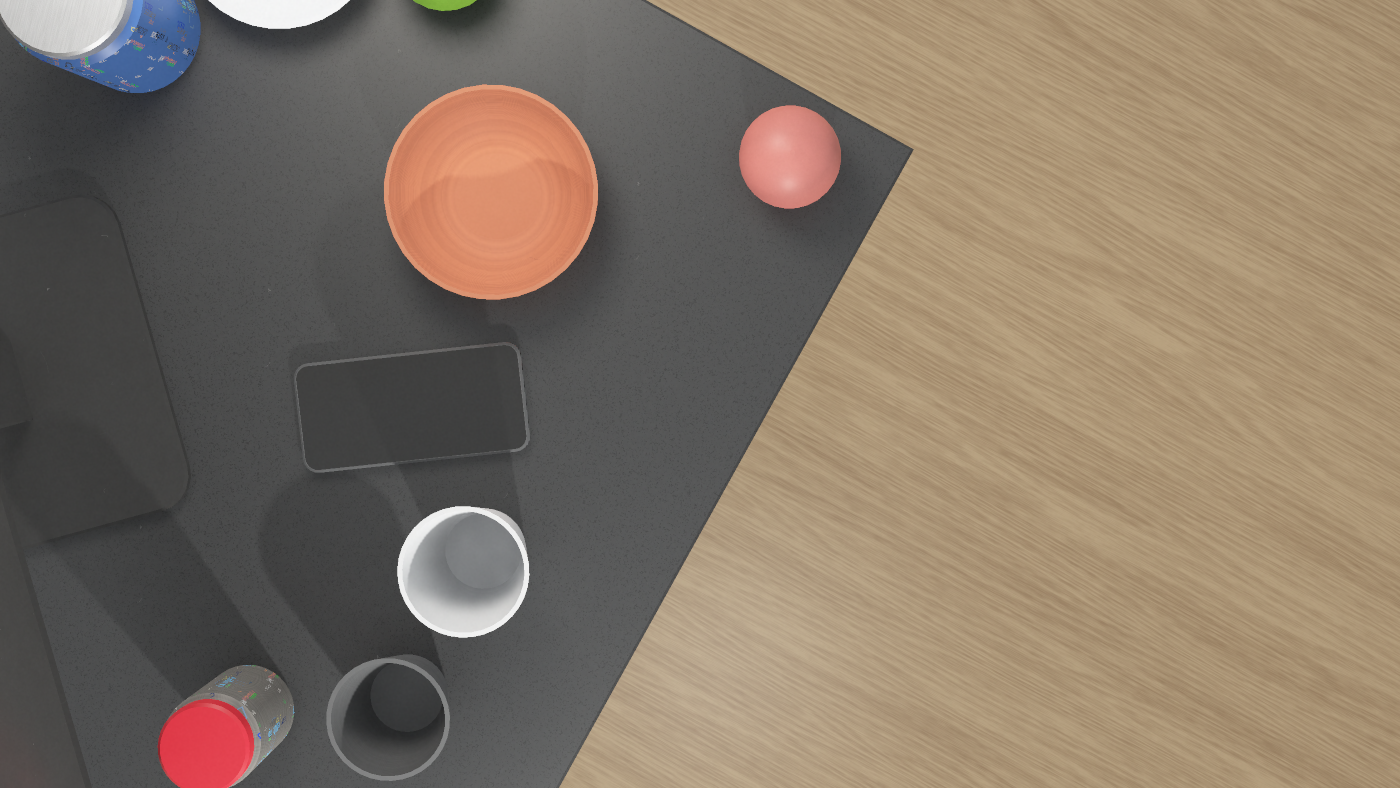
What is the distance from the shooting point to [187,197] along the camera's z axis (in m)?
1.19

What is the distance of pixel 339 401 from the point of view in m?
1.18

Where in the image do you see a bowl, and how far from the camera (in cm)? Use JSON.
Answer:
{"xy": [490, 192], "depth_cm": 118.3}

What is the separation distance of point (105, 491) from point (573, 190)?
1.229ft

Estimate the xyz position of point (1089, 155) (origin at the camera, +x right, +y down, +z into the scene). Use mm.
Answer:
(470, -288, 2128)

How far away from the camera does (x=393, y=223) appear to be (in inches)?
45.07

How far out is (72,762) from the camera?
3.521ft

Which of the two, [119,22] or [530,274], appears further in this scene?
[530,274]

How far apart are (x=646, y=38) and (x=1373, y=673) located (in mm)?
1420

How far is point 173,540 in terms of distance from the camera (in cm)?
119.7

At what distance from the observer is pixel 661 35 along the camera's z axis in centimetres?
118.2

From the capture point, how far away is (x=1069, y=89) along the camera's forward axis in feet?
6.97

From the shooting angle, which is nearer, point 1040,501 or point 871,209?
point 871,209

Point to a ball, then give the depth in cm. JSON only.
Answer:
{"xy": [789, 156], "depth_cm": 111.9}

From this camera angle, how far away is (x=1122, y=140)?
2.13 m

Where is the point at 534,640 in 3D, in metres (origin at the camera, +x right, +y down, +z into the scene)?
(-0.113, 0.168, 1.199)

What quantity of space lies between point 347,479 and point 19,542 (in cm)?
21.4

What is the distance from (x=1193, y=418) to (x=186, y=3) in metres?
1.39

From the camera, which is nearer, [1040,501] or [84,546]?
[84,546]
